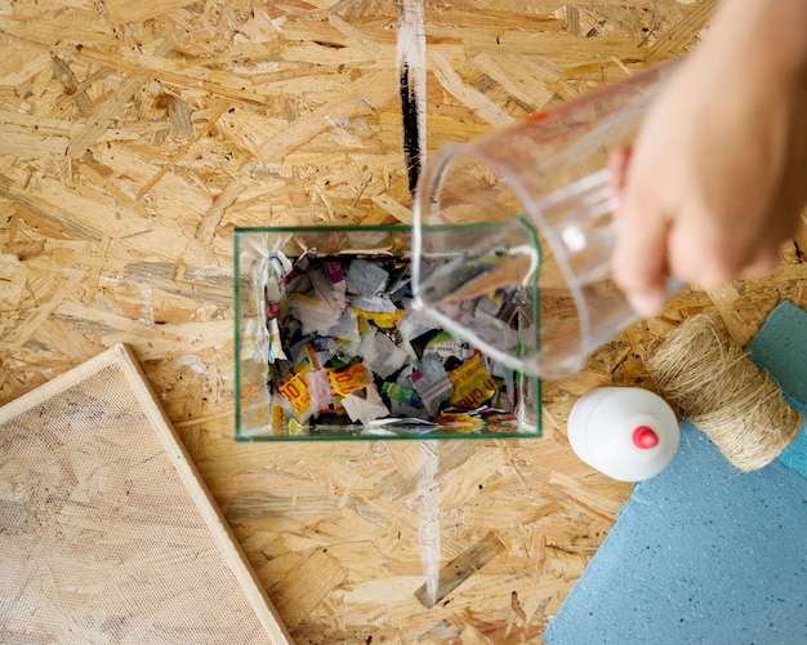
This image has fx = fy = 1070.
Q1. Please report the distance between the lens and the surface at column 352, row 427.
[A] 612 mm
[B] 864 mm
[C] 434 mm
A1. [A] 612 mm

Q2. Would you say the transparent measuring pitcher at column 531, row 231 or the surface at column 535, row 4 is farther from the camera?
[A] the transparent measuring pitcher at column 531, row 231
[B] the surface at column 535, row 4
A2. [B] the surface at column 535, row 4

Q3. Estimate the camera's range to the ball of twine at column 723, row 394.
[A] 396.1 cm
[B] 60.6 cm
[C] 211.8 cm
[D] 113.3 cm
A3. [B] 60.6 cm

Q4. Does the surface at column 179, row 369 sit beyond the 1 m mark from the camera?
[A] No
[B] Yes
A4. [A] No

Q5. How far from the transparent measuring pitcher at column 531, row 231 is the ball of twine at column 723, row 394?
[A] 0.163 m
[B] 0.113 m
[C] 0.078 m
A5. [A] 0.163 m

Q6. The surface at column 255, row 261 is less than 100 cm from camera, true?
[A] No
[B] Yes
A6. [B] Yes

